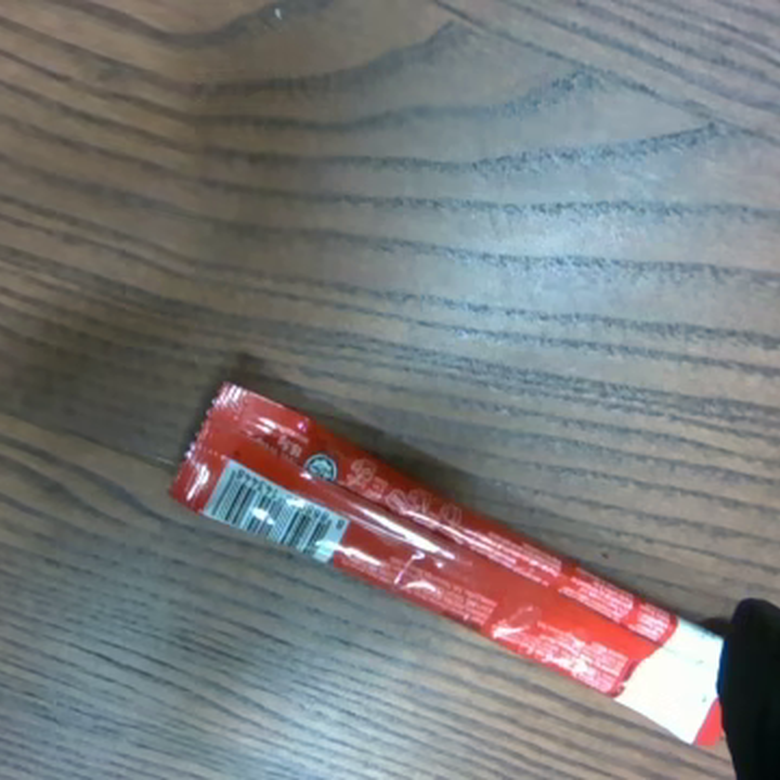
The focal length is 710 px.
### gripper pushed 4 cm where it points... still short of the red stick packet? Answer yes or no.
yes

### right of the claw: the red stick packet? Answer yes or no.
yes

